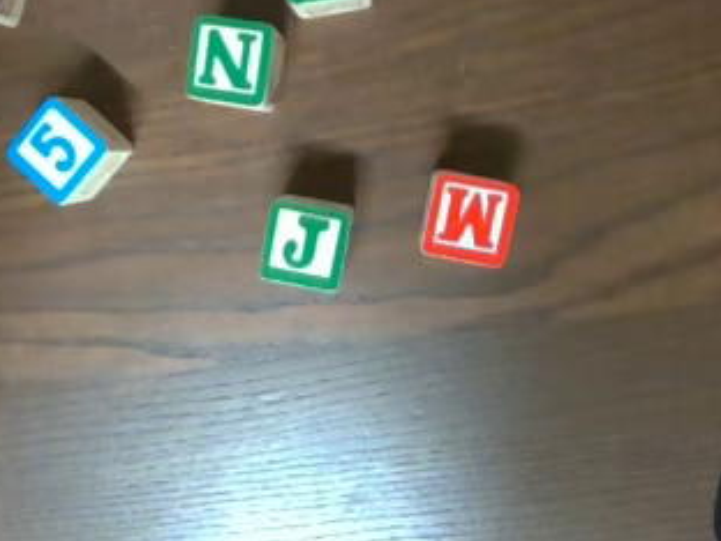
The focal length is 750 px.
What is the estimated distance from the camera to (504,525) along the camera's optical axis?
32.2 cm

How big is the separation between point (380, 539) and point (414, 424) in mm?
54

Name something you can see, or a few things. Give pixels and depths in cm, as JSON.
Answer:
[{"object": "wooden table", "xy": [571, 479], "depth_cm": 31.7}]

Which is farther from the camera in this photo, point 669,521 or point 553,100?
point 669,521

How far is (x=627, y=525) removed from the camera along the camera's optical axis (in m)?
0.320

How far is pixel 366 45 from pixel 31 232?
0.160 m

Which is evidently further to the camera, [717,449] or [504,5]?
[717,449]

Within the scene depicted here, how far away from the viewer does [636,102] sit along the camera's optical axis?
11.51 inches

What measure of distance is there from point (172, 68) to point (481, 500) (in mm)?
219

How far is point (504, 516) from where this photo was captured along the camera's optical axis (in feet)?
1.053

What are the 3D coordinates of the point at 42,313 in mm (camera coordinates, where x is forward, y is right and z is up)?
(314, -137, -18)

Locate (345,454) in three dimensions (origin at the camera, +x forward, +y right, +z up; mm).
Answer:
(319, -7, -78)

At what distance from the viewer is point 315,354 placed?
0.312m

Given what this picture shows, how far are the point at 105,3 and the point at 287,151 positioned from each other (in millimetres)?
94

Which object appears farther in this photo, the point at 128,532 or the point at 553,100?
the point at 128,532

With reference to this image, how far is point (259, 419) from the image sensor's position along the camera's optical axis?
1.043 ft

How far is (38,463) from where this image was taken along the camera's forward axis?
32.5 cm

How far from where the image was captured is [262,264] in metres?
0.277
